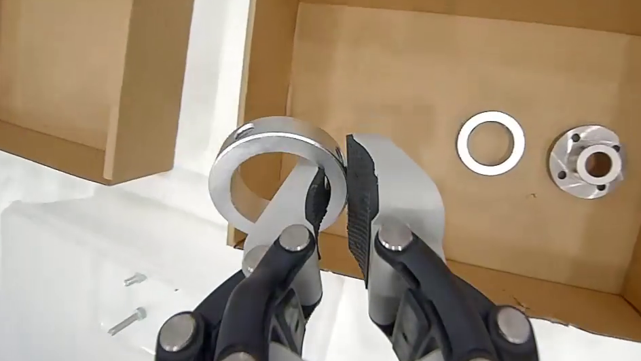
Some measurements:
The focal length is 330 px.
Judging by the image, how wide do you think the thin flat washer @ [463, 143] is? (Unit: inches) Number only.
2
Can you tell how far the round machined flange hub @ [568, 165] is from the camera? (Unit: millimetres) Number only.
246
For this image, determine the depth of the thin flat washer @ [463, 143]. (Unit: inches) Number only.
10
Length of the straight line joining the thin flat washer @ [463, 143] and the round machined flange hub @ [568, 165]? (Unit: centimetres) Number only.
8
